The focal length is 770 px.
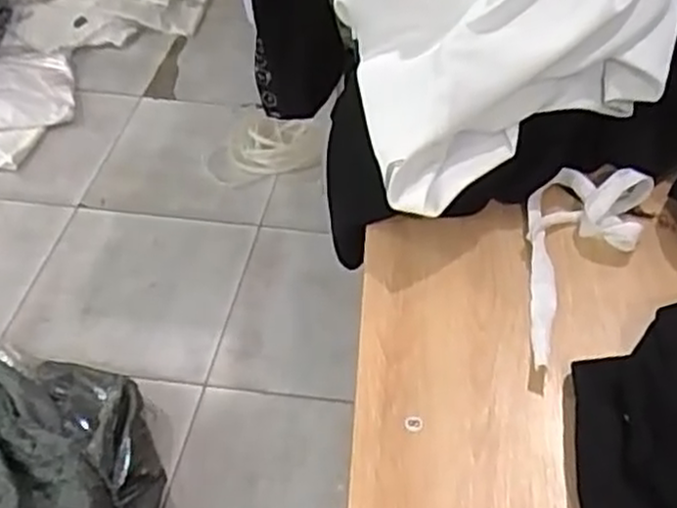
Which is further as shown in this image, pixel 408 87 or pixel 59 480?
pixel 59 480

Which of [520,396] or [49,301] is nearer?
[520,396]

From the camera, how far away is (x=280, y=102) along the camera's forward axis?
1.393 meters

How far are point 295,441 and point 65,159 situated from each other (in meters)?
0.835

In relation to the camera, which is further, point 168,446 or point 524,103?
point 168,446

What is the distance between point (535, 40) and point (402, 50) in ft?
0.494

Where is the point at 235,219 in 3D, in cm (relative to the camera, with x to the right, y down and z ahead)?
(-21.7, -7.3, 167.2)

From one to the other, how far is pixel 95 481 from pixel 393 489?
2.633 ft

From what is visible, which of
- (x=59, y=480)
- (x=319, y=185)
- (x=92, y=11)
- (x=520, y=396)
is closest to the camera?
(x=520, y=396)

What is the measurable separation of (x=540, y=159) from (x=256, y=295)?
102.4 cm

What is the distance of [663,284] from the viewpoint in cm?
56.8

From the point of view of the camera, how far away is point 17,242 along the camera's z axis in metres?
1.631

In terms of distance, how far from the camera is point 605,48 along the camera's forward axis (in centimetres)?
57.9

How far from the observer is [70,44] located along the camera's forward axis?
2.012 meters

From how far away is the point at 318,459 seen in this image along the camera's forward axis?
4.076ft

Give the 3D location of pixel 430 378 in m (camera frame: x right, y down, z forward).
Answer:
(0.064, 0.085, 0.521)

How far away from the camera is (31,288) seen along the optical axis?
1.543m

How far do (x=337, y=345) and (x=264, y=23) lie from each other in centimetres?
57.0

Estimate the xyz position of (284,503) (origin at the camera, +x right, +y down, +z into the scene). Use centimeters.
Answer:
(-8.2, 38.7, 120.7)

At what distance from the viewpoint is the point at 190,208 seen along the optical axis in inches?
66.92

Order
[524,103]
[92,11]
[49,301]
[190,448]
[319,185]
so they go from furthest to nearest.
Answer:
[92,11]
[319,185]
[49,301]
[190,448]
[524,103]

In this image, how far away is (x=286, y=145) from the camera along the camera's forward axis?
1.725 meters

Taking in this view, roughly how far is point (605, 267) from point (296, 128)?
1247 millimetres
